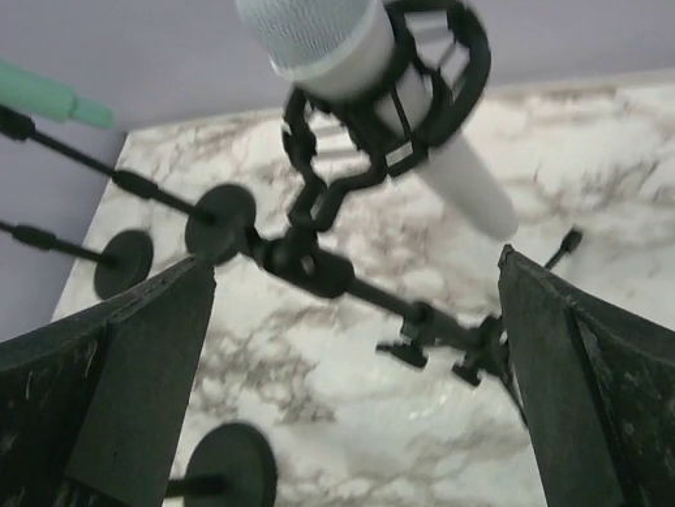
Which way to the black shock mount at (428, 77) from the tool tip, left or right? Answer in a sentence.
For alignment with the black shock mount at (428, 77), the direction of travel is right.
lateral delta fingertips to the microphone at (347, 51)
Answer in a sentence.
Measured left/right from the fingertips, the microphone at (347, 51) sits 0.4 cm to the left.
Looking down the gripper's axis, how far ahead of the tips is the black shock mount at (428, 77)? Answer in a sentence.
Only counting the approach direction, the black shock mount at (428, 77) is forward of the fingertip plane by 10.6 cm.
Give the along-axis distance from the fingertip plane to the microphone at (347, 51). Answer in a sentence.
Looking down the gripper's axis, the fingertips are behind the microphone at (347, 51) by 7.5 cm.
